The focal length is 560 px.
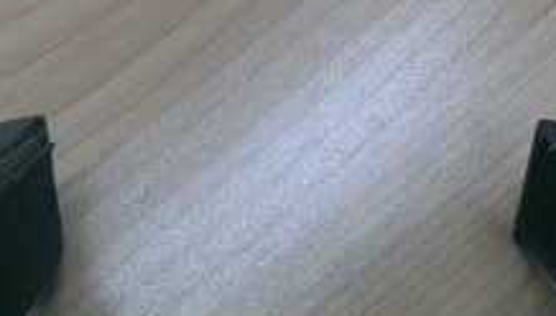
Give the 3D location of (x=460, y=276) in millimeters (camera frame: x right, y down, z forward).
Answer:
(33, 22, 103)

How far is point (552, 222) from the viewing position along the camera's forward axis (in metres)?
0.088

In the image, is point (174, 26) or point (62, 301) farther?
point (174, 26)

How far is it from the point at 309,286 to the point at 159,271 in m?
0.027

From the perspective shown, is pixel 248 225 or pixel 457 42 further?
pixel 457 42

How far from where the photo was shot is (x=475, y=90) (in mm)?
119

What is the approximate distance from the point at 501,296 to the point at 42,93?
9.7 centimetres

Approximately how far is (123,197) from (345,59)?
0.179 ft

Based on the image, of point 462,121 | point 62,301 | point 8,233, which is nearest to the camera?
point 8,233

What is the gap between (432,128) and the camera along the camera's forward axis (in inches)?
4.53

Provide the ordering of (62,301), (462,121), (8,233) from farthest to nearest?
(462,121) → (62,301) → (8,233)

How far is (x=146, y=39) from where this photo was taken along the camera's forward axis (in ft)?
0.389

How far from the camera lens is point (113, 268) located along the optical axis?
98 millimetres

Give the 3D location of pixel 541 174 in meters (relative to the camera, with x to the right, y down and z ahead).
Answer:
(0.042, 0.003, 0.089)

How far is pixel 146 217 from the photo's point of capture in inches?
4.05

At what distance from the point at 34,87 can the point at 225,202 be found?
0.047 m

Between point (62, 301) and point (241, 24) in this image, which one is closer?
point (62, 301)

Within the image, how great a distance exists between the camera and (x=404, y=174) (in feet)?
0.362

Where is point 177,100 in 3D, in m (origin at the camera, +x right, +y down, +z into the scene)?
(-0.021, -0.012, 0.113)

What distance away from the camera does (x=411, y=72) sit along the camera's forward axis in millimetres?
120

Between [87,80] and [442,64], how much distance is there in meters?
0.075

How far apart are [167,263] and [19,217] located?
0.099 feet

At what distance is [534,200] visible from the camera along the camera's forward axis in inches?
3.61
